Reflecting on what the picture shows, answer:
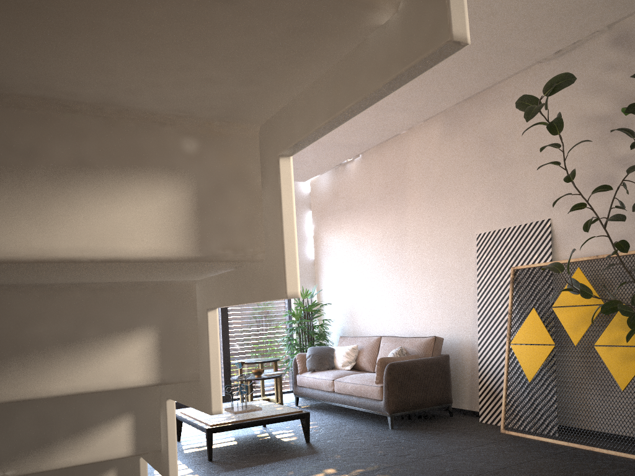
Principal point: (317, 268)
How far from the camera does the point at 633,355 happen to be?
433 centimetres

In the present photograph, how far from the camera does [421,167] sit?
6.89m

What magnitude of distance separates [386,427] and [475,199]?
268 cm

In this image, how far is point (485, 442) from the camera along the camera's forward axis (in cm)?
493

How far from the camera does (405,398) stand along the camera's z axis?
5.81 meters

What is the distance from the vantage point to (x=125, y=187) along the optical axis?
609 millimetres

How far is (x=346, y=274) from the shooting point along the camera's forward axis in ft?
27.8

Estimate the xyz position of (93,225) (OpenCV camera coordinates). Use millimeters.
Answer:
(-240, -45, 588)

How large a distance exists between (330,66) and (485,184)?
578 centimetres

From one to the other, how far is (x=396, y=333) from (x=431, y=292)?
3.02ft

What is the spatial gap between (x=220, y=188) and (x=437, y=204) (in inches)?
245

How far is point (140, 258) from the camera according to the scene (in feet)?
2.01

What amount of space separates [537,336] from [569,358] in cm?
40

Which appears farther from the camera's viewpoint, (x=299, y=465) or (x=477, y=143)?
(x=477, y=143)

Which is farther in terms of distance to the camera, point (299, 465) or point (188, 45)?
point (299, 465)

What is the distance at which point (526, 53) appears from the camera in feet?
15.9

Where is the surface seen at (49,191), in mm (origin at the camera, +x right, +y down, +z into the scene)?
(-279, -80, 572)

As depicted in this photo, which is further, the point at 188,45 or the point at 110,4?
the point at 188,45

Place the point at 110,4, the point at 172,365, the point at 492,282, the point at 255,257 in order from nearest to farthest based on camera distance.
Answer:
1. the point at 110,4
2. the point at 255,257
3. the point at 172,365
4. the point at 492,282

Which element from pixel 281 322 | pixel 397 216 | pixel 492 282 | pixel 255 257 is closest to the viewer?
pixel 255 257

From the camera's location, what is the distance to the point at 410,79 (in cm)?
46

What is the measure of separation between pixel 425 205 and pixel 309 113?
21.1 feet

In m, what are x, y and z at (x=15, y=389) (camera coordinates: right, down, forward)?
(-0.43, 0.18, 0.79)
